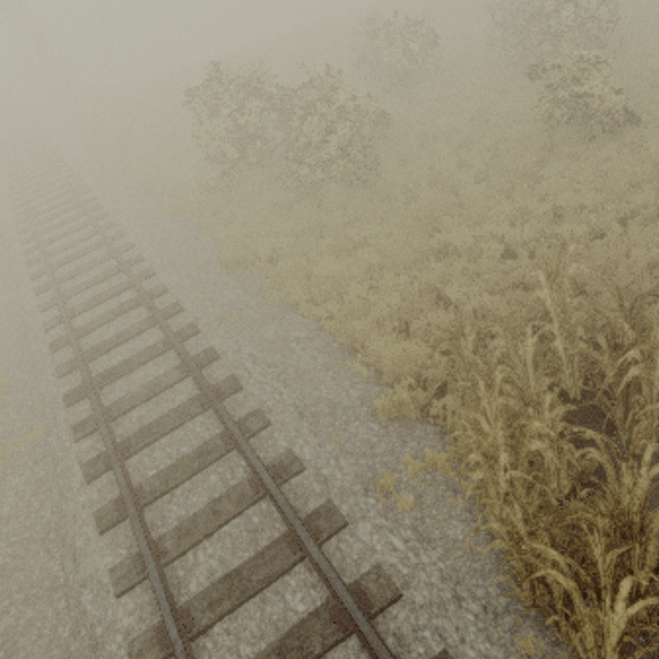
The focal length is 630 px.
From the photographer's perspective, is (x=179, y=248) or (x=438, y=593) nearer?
(x=438, y=593)

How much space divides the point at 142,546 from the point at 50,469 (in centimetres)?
294

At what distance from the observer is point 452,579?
6644 millimetres

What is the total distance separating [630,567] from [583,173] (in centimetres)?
924

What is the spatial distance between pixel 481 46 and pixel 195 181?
11.8 m

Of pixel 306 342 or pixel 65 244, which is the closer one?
pixel 306 342

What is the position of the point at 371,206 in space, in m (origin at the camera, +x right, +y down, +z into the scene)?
(0.95, -2.83, 13.91)

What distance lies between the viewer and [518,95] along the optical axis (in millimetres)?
16418

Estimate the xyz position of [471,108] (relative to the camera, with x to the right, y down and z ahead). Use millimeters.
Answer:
(4085, -6385, 17278)

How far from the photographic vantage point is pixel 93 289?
14.1 meters

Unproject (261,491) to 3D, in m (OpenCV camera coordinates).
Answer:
(-0.82, 1.88, 8.01)

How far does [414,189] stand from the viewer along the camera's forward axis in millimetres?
14257

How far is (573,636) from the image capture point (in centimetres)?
542

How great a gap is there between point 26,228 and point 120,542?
45.5ft

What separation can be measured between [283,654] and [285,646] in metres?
0.07

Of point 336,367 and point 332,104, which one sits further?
point 332,104

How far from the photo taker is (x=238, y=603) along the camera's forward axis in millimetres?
6959

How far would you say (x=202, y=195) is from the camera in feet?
56.8

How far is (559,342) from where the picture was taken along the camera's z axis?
802 cm

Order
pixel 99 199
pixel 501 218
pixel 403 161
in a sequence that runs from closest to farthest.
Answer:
pixel 501 218, pixel 403 161, pixel 99 199

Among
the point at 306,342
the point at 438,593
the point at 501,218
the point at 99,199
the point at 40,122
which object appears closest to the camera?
the point at 438,593

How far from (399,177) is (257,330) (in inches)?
222

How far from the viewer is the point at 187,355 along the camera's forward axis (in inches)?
412
